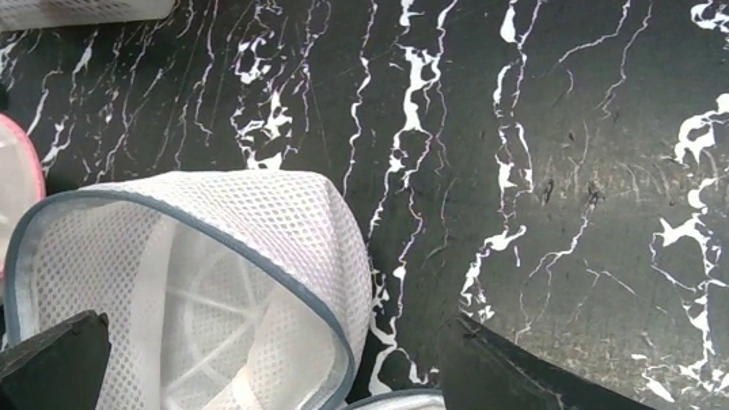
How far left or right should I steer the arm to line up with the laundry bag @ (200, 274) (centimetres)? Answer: 5.3cm left
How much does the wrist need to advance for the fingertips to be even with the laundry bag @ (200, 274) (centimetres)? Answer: 14.9cm
